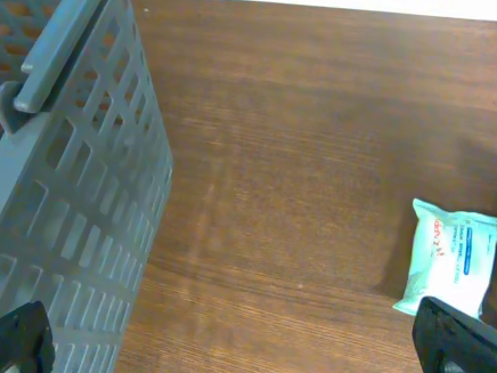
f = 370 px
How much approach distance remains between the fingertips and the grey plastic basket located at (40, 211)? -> around 3.4 in
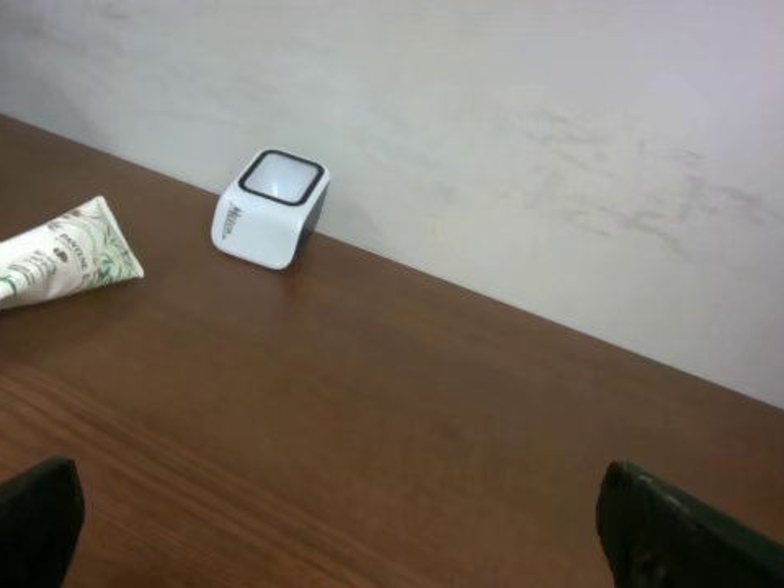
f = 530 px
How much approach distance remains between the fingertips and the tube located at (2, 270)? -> around 10.1 in
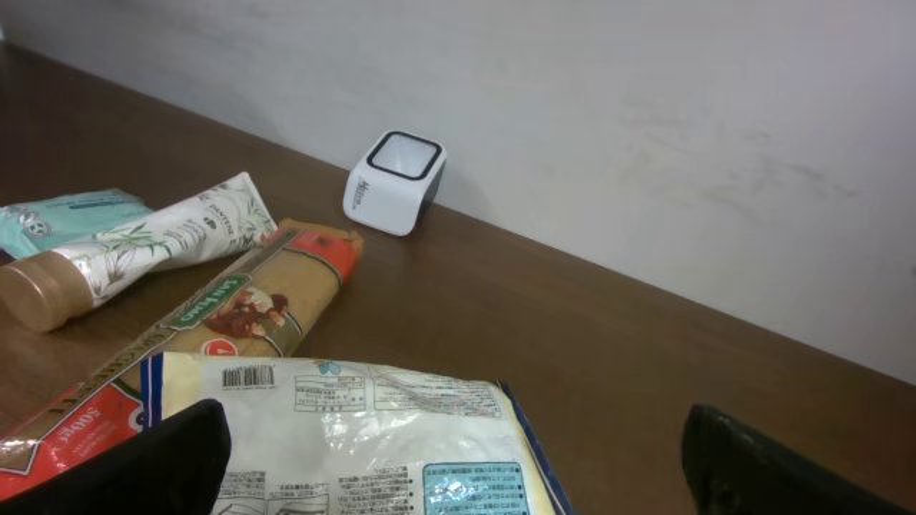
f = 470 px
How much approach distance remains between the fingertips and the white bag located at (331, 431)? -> around 4.6 in
